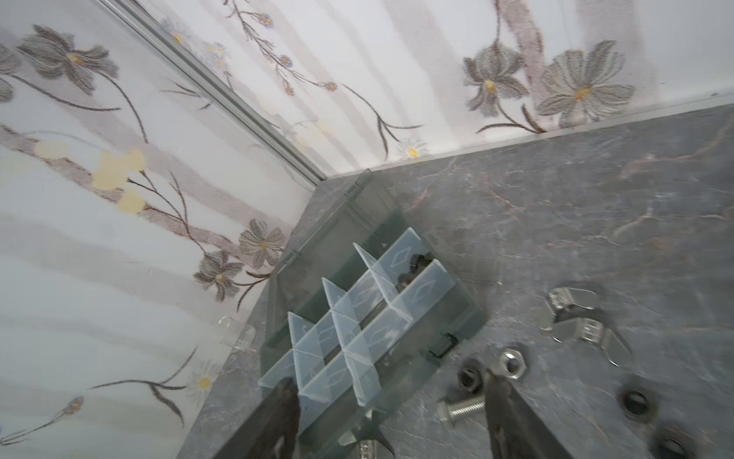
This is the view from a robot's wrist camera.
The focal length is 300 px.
(1) Distance of the surface at <687, 223> from the lens?
Solution: 9 inches.
(2) Say the depth of the surface at <199, 410>.
Solution: 25 inches.
(3) How far back from the lens is the surface at <132, 76>?
Solution: 22 inches.
(4) Can you tell if the surface at <553, 446> is more than 1 inch away from the camera? Return a boolean.
Solution: True
(5) Distance of the surface at <143, 304> from the lens?
Solution: 23 inches.
